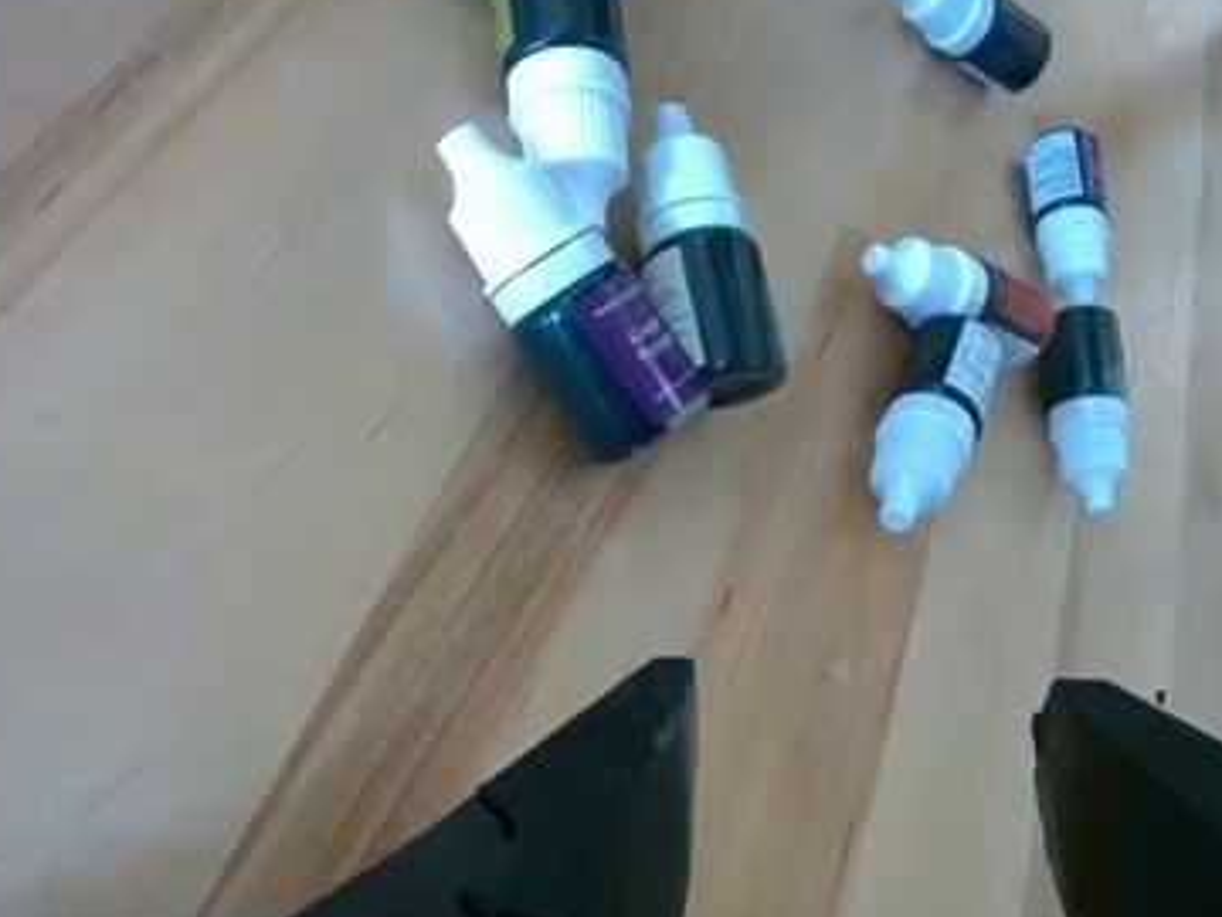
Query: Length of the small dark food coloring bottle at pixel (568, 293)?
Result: 4.0 cm.
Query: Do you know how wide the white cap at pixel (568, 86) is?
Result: 1.2 cm.
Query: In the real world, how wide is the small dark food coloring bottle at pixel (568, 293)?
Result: 1.4 cm.
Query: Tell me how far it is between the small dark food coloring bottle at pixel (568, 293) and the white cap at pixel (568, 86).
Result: 2.7 cm.
